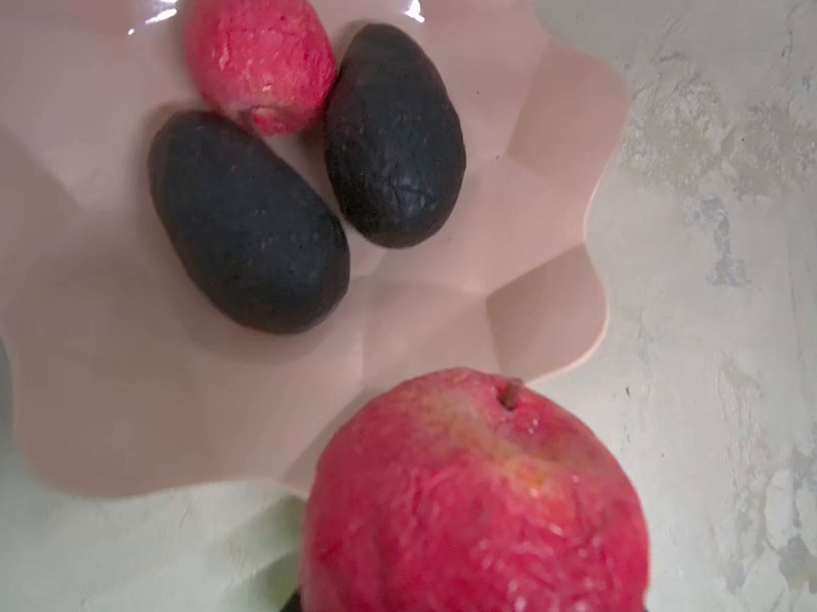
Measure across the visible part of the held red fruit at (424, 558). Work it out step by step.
True size: about 5.1 cm
Edge pixels: (302, 558), (649, 558)
Size in pixels = 649 - 302 = 347 px
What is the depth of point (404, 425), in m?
0.073
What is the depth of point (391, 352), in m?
0.201
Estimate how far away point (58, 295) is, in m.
0.157
